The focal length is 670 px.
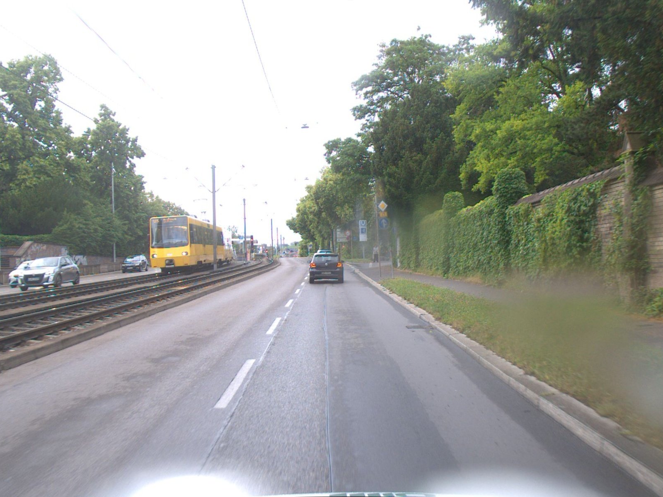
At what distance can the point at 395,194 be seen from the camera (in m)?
38.0

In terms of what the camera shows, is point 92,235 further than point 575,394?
Yes

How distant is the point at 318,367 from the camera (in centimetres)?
904

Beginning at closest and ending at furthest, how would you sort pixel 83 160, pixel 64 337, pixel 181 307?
pixel 64 337, pixel 181 307, pixel 83 160

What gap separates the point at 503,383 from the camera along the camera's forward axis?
7950 mm

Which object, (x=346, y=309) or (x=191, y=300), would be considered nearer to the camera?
(x=346, y=309)

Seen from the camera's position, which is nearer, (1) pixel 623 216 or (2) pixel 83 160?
(1) pixel 623 216

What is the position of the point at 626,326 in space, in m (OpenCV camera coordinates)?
(4.88, 1.22, 10.97)

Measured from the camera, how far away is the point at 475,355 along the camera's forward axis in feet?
31.9

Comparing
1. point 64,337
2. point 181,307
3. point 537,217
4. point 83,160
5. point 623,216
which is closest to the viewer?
point 64,337

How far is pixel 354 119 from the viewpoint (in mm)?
54989

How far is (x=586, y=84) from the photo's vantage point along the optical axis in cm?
1175

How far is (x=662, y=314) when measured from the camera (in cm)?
1173

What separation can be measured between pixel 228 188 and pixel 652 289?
38.9 metres

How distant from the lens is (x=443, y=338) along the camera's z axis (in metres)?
11.5

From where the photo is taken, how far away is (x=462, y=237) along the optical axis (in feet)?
89.5

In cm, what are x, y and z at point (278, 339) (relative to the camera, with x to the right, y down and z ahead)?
(-94, 154, 1190)

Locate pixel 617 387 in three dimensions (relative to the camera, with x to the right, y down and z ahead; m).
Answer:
(2.69, 1.25, 6.25)

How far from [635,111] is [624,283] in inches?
141

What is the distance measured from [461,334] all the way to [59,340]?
6.74 metres

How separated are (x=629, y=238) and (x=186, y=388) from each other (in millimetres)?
9354

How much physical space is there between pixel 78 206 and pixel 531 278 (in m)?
50.6

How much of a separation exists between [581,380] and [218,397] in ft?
12.6
